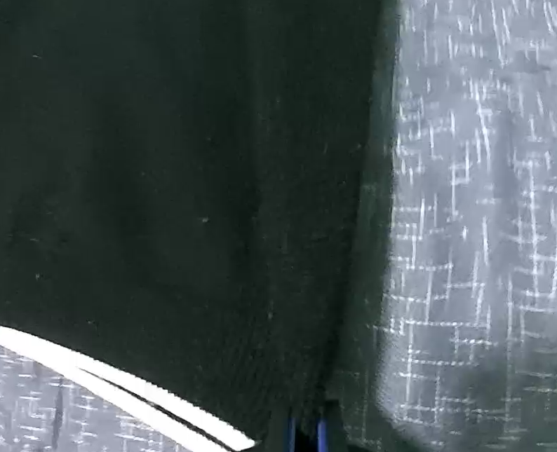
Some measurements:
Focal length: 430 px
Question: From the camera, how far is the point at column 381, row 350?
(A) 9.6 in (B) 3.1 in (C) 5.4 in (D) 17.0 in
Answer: (C)

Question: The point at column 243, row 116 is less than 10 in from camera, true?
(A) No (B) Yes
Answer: (B)

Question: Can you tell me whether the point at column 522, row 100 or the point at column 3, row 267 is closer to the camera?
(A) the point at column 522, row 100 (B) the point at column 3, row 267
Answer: (A)

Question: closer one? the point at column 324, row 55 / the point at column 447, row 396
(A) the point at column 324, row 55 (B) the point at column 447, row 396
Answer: (B)

